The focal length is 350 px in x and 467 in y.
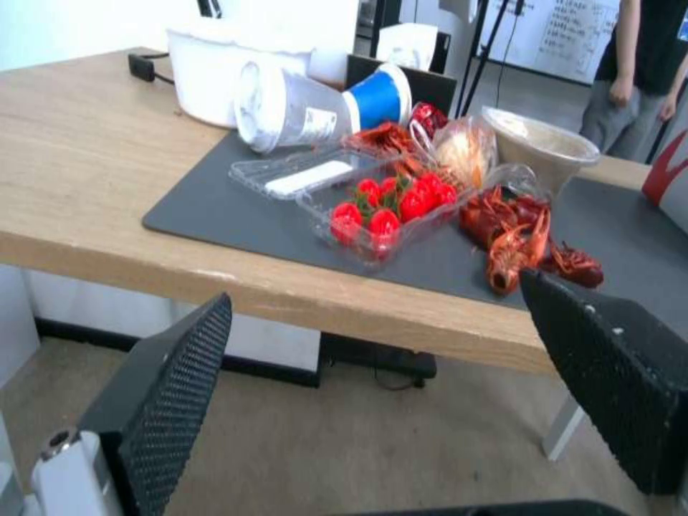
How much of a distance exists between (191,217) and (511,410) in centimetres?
127.0

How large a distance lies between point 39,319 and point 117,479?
4.540 ft

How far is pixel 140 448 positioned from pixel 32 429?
1.18m

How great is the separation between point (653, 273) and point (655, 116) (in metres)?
1.93

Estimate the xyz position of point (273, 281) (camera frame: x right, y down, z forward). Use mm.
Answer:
(-52, 8, 247)

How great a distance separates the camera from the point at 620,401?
0.08 metres

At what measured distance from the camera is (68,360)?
1062 mm

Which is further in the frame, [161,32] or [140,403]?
[161,32]

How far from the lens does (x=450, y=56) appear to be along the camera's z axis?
252.8 centimetres

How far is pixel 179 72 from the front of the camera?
453 millimetres

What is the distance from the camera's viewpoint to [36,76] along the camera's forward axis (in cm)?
49.5

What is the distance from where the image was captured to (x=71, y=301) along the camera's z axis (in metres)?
1.06

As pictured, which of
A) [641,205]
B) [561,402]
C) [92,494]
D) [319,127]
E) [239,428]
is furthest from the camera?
[561,402]

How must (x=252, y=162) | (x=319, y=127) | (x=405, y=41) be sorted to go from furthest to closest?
(x=405, y=41) > (x=319, y=127) > (x=252, y=162)

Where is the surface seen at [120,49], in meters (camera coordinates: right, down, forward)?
(-0.518, -0.375, 0.779)

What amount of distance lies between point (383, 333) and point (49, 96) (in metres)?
0.51

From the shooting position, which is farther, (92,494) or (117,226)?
(117,226)

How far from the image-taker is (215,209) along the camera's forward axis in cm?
30.4

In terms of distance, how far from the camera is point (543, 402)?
4.275ft

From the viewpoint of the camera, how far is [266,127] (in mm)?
384

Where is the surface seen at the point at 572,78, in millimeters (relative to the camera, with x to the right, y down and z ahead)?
(1586, -996, 2414)

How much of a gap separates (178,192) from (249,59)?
17.6 cm

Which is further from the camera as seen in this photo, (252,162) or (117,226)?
(252,162)
